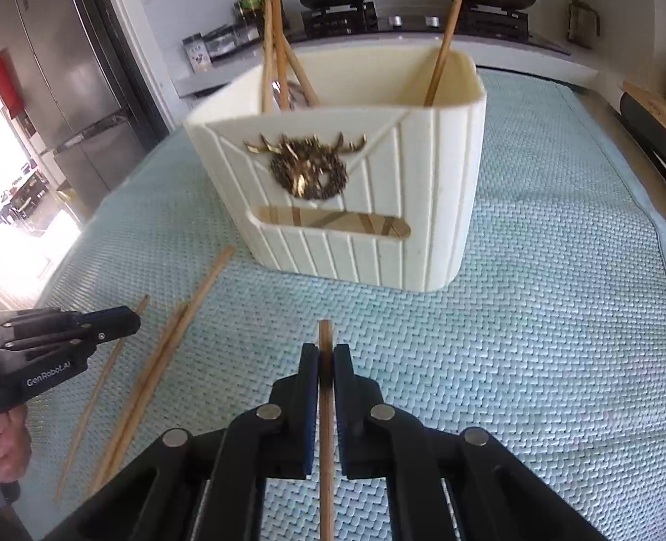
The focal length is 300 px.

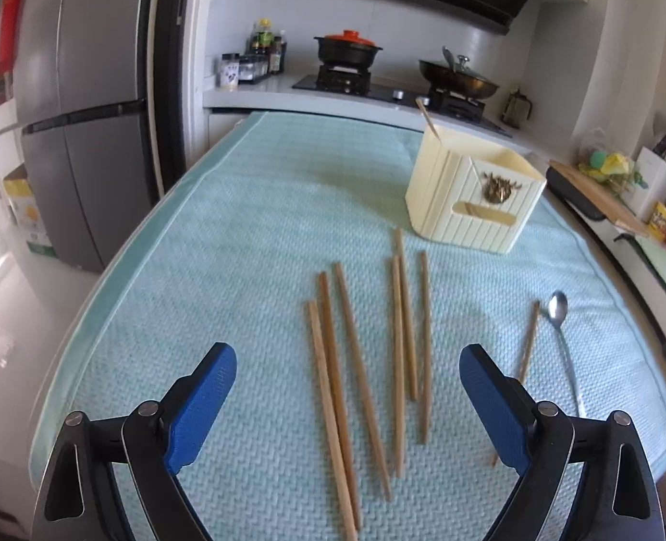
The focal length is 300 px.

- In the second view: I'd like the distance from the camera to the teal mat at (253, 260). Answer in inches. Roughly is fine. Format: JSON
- {"estimate_in": 12}
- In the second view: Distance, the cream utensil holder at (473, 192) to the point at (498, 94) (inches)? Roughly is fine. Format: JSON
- {"estimate_in": 50}
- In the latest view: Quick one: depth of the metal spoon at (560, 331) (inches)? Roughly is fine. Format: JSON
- {"estimate_in": 11}
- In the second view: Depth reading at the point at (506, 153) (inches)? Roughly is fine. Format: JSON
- {"estimate_in": 15}
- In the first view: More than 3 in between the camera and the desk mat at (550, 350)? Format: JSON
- {"estimate": true}
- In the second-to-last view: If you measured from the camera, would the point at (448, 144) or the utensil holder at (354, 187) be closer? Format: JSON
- {"estimate": "point at (448, 144)"}
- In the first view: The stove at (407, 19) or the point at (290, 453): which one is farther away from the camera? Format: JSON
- {"estimate": "stove at (407, 19)"}
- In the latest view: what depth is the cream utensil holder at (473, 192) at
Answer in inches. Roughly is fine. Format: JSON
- {"estimate_in": 13}
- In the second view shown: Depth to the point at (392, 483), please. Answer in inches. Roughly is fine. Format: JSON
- {"estimate_in": 6}
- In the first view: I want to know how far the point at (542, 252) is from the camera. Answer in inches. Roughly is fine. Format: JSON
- {"estimate_in": 8}
